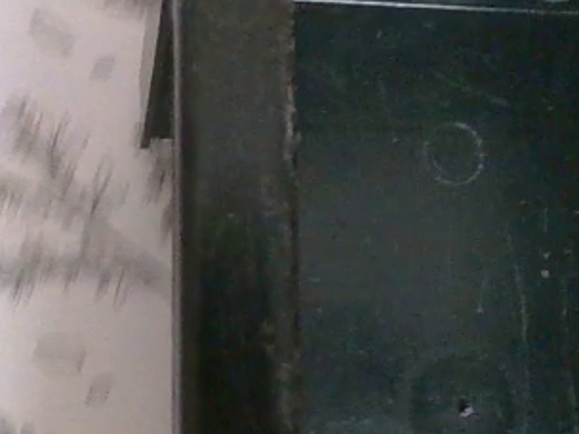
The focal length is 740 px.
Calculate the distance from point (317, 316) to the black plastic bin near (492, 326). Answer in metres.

Approx. 0.033 m

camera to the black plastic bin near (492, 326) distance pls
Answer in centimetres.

Approx. 13.8 cm

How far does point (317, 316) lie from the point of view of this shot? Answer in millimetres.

Approx. 131 mm

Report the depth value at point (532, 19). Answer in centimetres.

Approx. 15.2 cm

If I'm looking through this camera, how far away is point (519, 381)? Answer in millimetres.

Approx. 137 mm

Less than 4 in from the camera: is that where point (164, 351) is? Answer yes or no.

No

